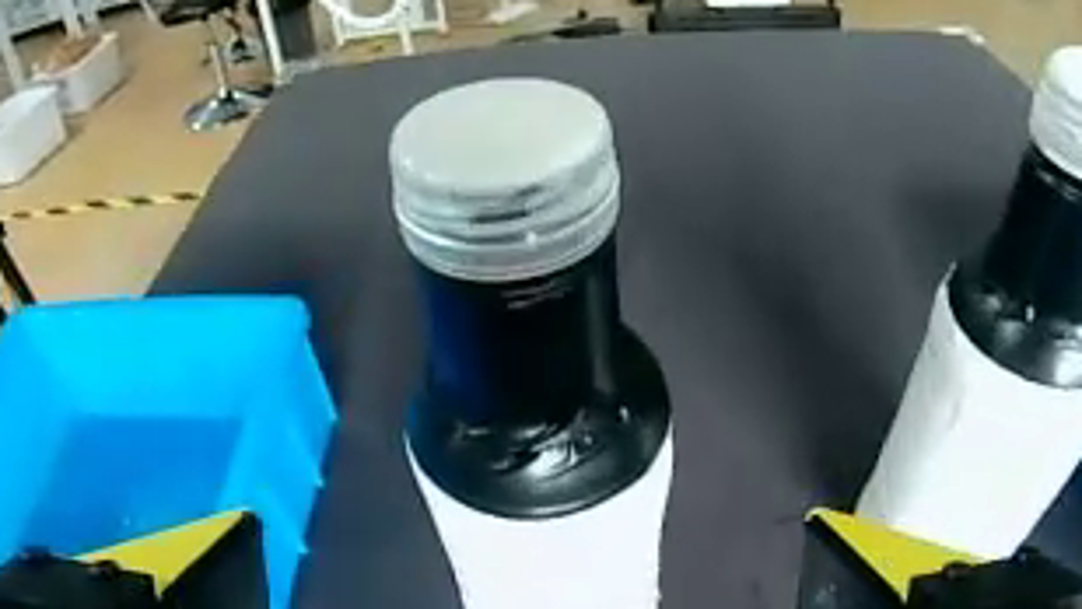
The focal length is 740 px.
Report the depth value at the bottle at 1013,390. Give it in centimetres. Roughly 16.1 centimetres.
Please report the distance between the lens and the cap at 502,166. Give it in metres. Looks like 0.116 metres.
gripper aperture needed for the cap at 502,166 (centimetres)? Roughly 3.7 centimetres.
